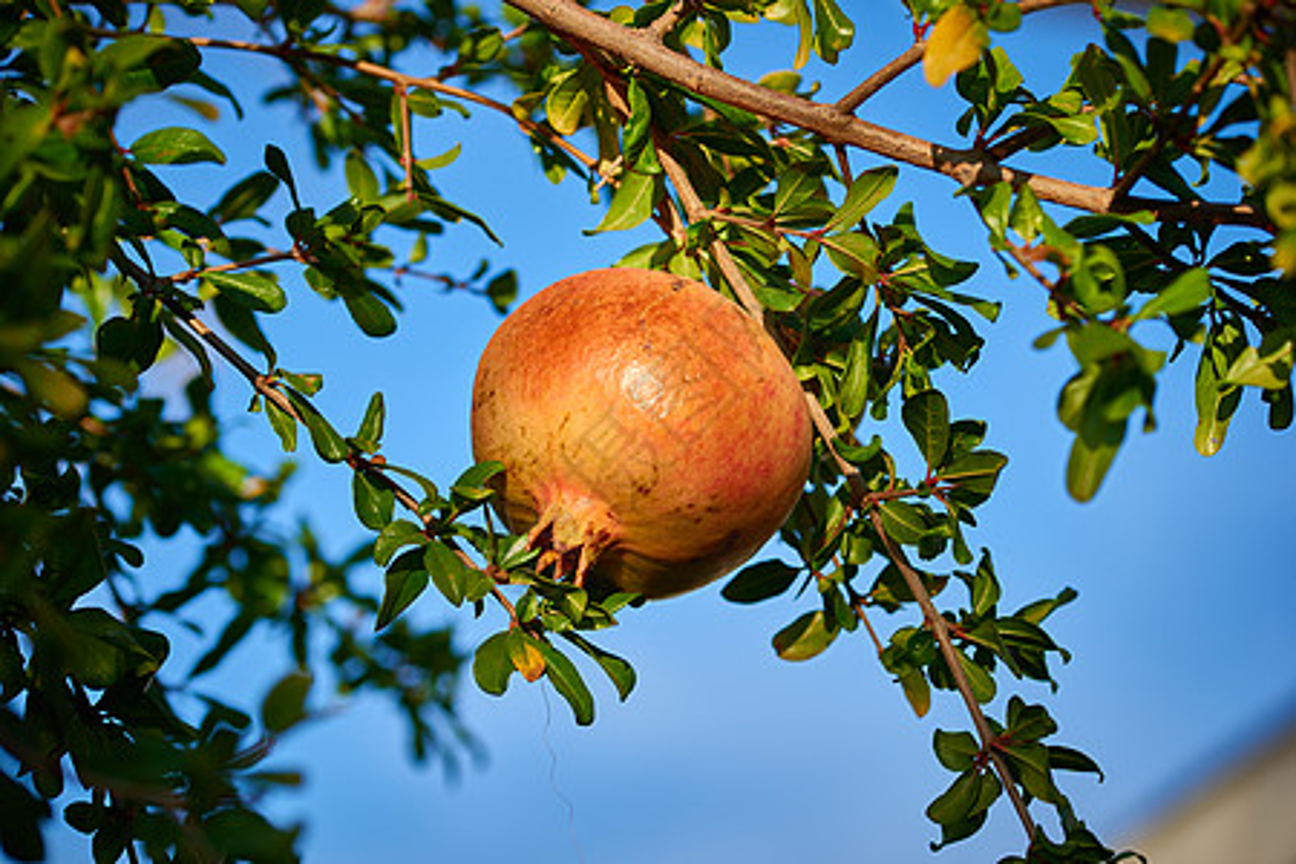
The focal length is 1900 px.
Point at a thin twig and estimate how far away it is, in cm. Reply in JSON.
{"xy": [845, 470], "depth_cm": 51.3}
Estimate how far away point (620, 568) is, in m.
0.481
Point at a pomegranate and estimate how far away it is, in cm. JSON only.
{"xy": [640, 430], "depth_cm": 45.7}
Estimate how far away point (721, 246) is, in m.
0.523
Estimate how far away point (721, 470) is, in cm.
45.9
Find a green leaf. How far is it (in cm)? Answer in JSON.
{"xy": [1213, 387], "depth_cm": 49.5}
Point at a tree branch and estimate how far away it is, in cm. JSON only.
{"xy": [381, 76], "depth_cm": 59.9}
